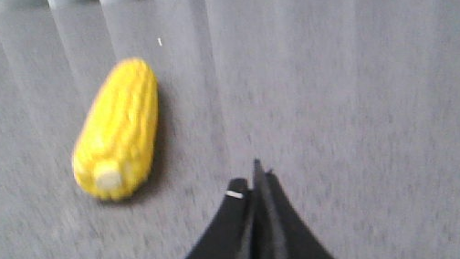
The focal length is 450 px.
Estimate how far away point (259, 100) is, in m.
0.405
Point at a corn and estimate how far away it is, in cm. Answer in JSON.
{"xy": [113, 152], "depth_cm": 28.4}
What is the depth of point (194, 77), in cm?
46.5
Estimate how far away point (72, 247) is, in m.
0.269
